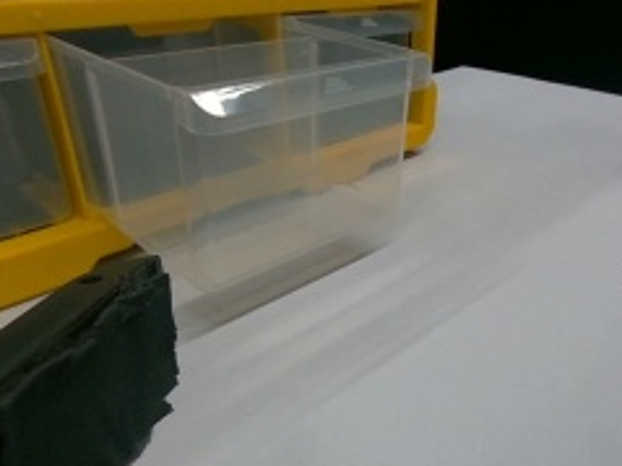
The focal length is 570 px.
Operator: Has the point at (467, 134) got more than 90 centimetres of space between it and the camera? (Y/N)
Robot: N
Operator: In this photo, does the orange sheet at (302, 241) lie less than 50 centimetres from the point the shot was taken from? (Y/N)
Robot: Orange sheet not visible
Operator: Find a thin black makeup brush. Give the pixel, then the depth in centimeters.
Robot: Not found
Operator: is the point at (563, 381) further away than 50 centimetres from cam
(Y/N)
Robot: N
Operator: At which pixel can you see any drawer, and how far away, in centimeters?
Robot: (248, 154), 22 centimetres
